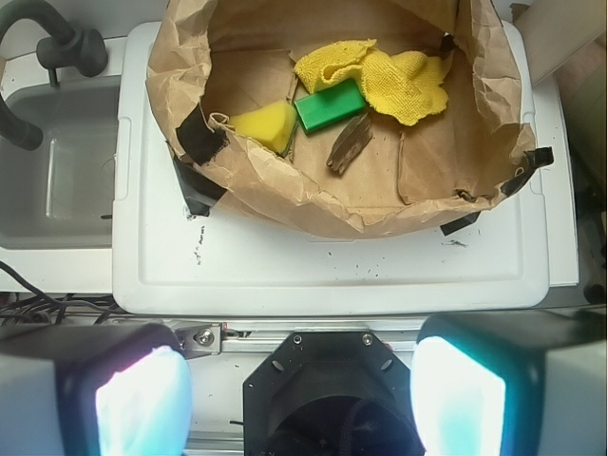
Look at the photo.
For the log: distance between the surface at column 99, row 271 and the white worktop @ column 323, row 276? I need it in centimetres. ~21.7 cm
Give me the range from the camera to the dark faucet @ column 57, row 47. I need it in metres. ~0.282 m
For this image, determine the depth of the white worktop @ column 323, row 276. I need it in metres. ~0.281 m
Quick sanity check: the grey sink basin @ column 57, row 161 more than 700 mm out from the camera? no
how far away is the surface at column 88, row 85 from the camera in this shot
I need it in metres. ~0.320 m
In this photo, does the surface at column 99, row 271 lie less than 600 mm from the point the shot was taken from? yes
